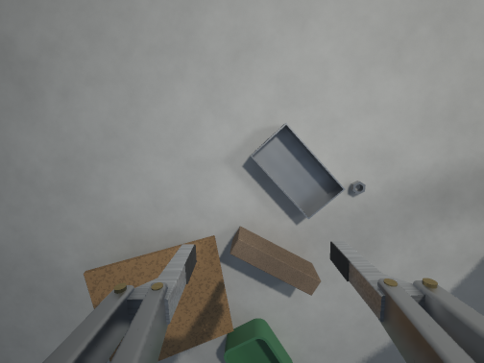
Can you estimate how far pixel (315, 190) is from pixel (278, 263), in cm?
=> 11.3 centimeters.
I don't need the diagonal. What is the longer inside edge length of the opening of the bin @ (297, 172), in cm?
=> 11.3 centimeters.
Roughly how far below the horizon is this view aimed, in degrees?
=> 79°.
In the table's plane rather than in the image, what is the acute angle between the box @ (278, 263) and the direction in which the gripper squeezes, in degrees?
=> 29°.
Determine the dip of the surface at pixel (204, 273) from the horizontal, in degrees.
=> 20°.
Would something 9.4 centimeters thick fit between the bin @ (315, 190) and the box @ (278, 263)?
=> No.
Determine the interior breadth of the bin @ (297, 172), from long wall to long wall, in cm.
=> 5.9 centimeters.
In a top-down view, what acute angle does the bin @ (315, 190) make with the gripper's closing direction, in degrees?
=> 49°.
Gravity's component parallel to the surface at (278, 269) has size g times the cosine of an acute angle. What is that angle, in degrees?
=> 90°.
